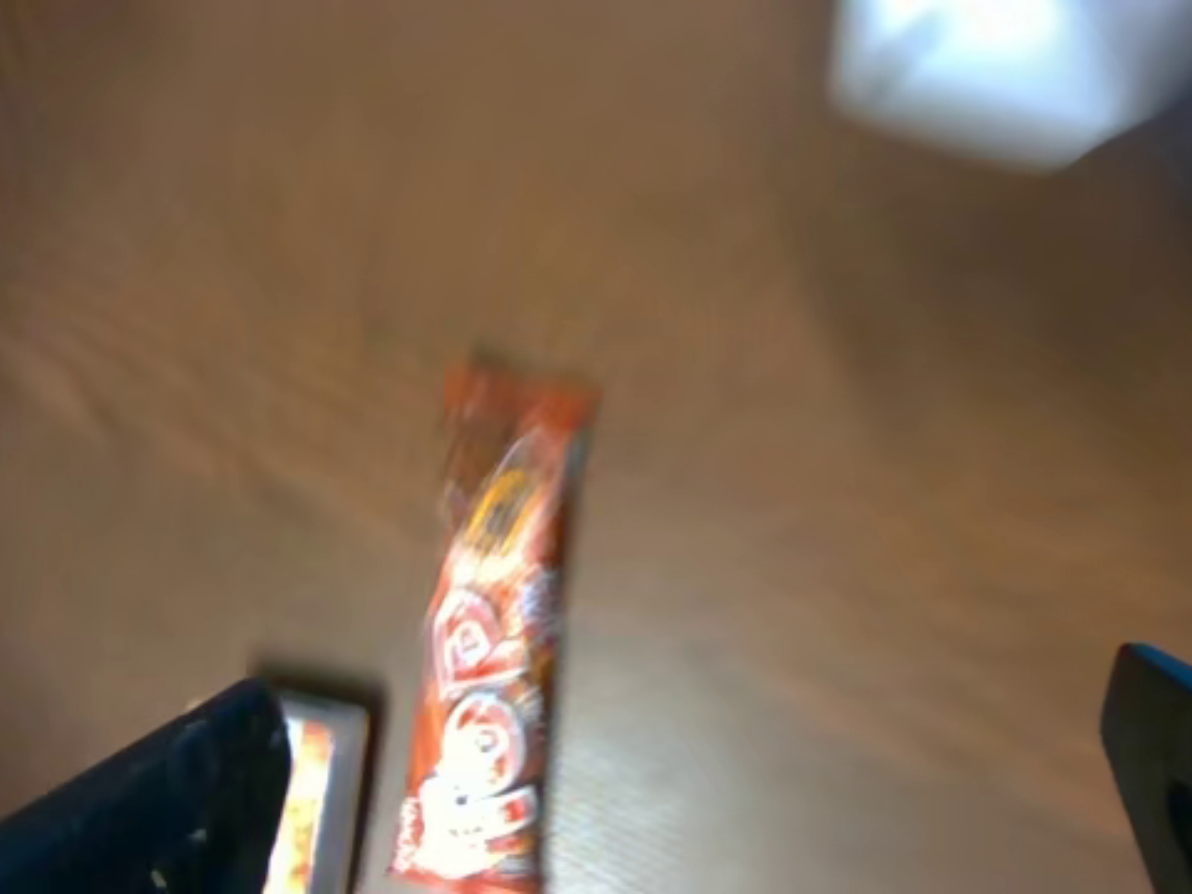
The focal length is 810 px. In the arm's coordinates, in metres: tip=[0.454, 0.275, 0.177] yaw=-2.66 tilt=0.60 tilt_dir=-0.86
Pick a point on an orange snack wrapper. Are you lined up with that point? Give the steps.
Orange snack wrapper: at (470, 830)
Where the gripper would land if it went straight down: (758, 632)
Error right in the picture ≈ -0.096 m
Error up in the picture ≈ -0.066 m
Picture right, in the arm's axes = (cos(yaw), sin(yaw)) = (cos(-2.66), sin(-2.66)) = (-0.886, -0.463)
Picture up, in the arm's axes = (-sin(yaw), cos(yaw)) = (0.463, -0.886)
Move = error right × picture right + error up × picture up = -0.096 × (-0.886, -0.463) + (-0.066) × (0.463, -0.886) = (0.054, 0.103) m
Target = tip + move = (0.454, 0.275) + (0.054, 0.103) = (0.508, 0.378) m
Distance to move = √(0.054² + 0.103²) = 0.116 m
Lined up (within 0.02 m)? 0.116 ≥ 0.02, so no
